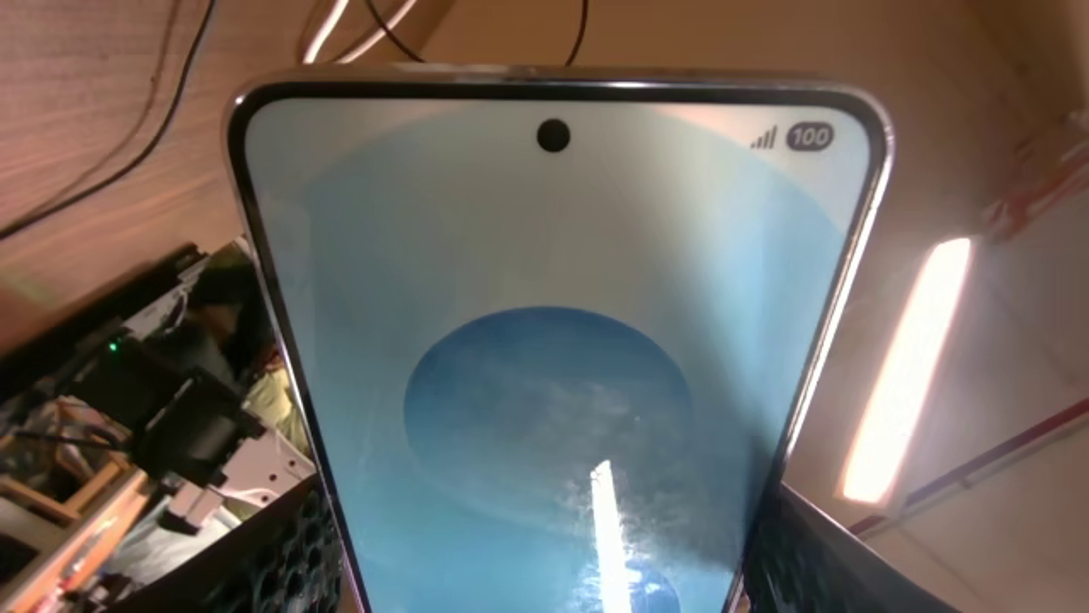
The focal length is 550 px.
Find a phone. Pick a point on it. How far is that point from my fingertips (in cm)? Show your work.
Where the fingertips would meet: pixel (540, 503), depth ≈ 9.5 cm
Phone: pixel (557, 244), depth ≈ 6.4 cm
Forward = object depth - fingertip depth = 6.4 - 9.5 = -3.1 cm
Right of the fingertips ≈ 0.2 cm
Down from the fingertips ≈ -4.1 cm
Total distance = √(forward² + right² + down²) = √((-3.1)² + 0.2² + (-4.1)²) = 5.1 cm
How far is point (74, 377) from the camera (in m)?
0.431
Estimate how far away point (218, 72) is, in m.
0.361
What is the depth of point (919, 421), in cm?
229.7
